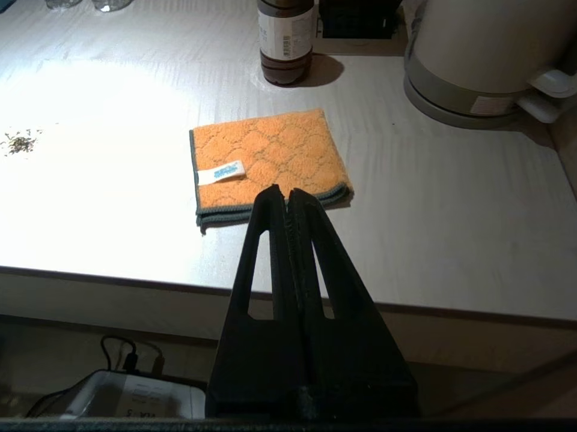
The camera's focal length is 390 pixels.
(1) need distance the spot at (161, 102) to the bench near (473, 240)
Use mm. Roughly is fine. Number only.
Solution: 383
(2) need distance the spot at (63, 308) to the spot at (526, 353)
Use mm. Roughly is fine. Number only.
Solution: 499
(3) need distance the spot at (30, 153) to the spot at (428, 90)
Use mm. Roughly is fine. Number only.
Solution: 460
